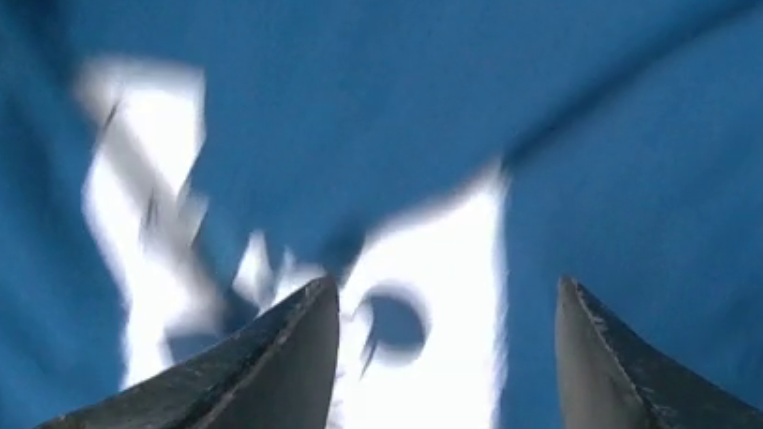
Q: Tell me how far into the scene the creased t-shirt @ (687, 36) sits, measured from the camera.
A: Roughly 20.5 cm
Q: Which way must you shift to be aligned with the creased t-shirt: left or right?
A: Right
